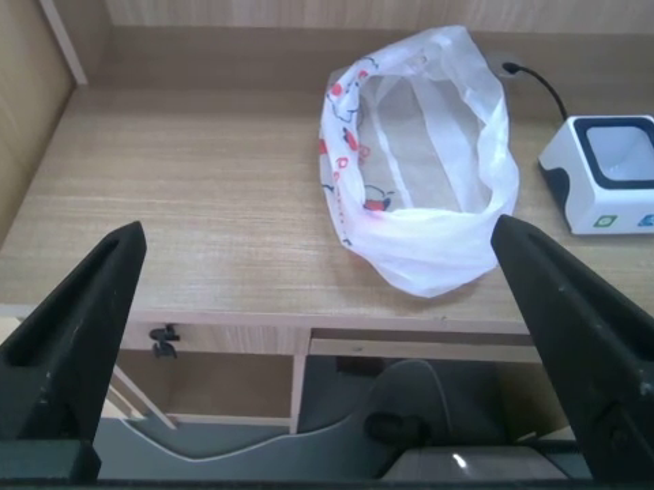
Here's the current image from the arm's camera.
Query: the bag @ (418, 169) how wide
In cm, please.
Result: I'd say 20.5 cm.
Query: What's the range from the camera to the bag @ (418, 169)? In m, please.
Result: 0.514 m, roughly.
